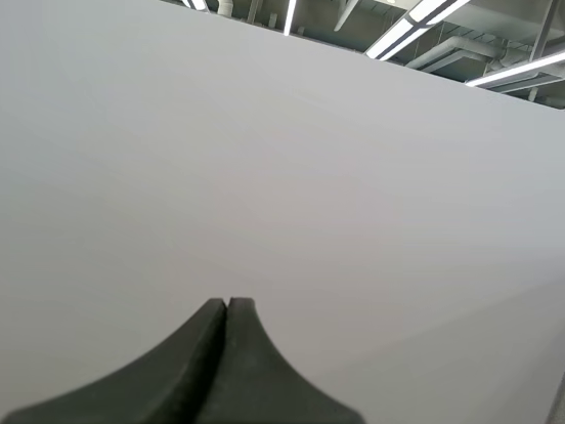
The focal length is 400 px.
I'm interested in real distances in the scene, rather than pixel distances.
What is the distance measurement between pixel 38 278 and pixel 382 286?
16.00 inches

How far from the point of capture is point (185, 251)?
46.0 centimetres

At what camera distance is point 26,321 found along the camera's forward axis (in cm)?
46.7

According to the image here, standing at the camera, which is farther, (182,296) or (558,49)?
(558,49)

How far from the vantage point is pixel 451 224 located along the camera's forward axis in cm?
47.1

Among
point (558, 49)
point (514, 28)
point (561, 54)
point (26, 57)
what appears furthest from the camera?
point (514, 28)

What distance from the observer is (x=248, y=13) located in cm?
434.0

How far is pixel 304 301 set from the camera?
1.564ft

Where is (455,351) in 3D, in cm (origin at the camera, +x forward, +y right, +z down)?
(49.7, 21.6, 17.4)

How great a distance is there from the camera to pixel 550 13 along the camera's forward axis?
143.02 inches

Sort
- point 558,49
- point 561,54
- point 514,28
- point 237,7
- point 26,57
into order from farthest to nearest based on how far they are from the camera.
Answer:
1. point 237,7
2. point 514,28
3. point 558,49
4. point 561,54
5. point 26,57

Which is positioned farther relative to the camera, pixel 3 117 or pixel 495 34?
pixel 495 34

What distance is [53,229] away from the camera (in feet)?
1.470

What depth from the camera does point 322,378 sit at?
0.495m

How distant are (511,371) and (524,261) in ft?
0.471

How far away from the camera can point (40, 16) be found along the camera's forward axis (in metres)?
0.412

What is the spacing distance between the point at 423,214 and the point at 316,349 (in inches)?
8.16

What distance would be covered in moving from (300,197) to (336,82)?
5.26 inches

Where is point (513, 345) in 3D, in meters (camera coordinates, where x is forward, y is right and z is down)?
(0.500, 0.289, 0.168)

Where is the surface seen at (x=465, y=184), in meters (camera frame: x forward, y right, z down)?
(0.463, 0.213, -0.032)

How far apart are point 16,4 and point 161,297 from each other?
355 millimetres

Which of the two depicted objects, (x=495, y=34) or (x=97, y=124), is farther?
(x=495, y=34)

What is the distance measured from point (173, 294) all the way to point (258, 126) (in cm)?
22.0
